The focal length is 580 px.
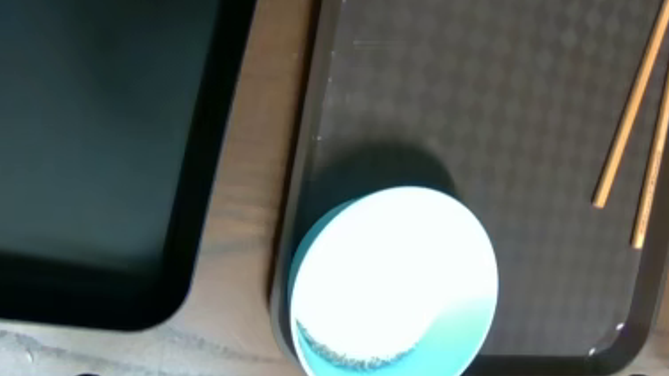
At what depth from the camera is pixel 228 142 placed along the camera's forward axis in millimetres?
301

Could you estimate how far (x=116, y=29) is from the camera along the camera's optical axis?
0.906ft

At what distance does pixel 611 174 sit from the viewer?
1.311 ft

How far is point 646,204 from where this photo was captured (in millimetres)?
412

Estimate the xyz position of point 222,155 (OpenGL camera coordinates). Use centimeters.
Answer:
(-5.2, 1.5, -27.4)

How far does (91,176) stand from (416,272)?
7.12 inches

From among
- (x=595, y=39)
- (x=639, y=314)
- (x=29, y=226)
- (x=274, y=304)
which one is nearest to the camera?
(x=29, y=226)

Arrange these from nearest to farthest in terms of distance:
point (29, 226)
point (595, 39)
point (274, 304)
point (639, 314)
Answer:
1. point (29, 226)
2. point (274, 304)
3. point (595, 39)
4. point (639, 314)

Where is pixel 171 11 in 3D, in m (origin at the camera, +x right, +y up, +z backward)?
(-0.078, 0.085, -0.284)

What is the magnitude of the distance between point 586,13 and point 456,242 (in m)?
0.185

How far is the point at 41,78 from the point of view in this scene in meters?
0.267

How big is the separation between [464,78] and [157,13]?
177 mm

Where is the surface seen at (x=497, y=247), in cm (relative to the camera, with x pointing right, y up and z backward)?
(10.7, -3.9, -37.1)

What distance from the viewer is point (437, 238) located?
32.7 cm

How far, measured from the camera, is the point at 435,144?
346 millimetres

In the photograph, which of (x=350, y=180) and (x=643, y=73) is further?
(x=643, y=73)

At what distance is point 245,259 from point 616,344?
0.293 metres

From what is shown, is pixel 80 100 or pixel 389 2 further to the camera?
pixel 389 2

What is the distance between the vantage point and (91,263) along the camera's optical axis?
0.931 ft

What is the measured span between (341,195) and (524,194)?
0.425 ft

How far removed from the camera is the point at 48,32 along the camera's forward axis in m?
0.266

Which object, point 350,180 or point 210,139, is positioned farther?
point 350,180
